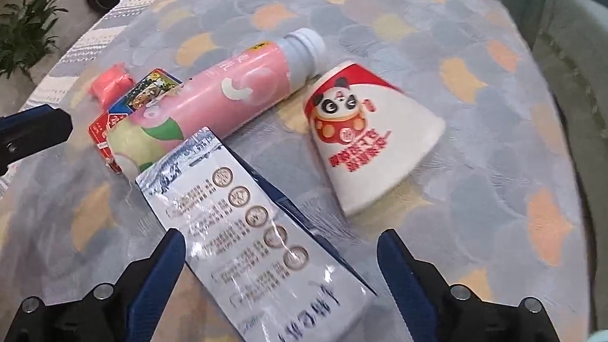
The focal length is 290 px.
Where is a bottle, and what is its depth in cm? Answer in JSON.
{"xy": [215, 93], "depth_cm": 17.1}
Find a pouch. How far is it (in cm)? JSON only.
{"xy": [265, 259], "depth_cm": 12.3}
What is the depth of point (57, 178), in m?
0.207
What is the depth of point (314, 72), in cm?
21.0
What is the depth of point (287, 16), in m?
0.288
